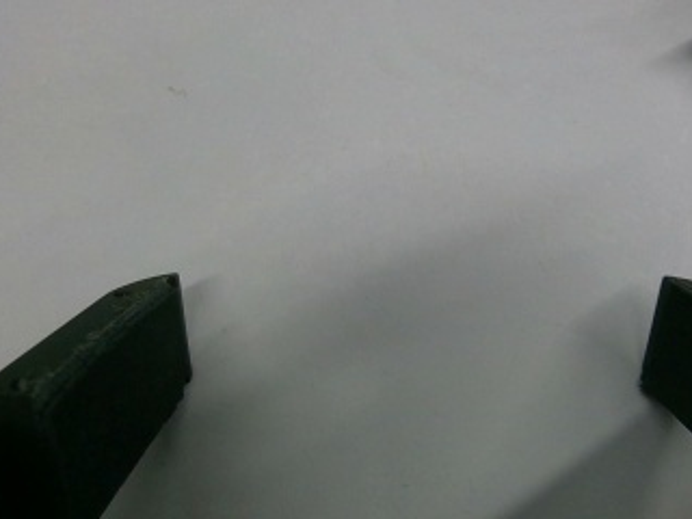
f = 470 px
Prompt: Looking at this photo, is the point at <379, 494> or the point at <349, 238> farther from where the picture was taken?
Response: The point at <349, 238>

Prompt: How far is the point at <526, 197> from where the picture was taken (centimetres)?
Response: 11.3 cm

Prompt: Which is closer to the camera if you compare the point at <537, 457> and the point at <411, 128>?
Response: The point at <537, 457>

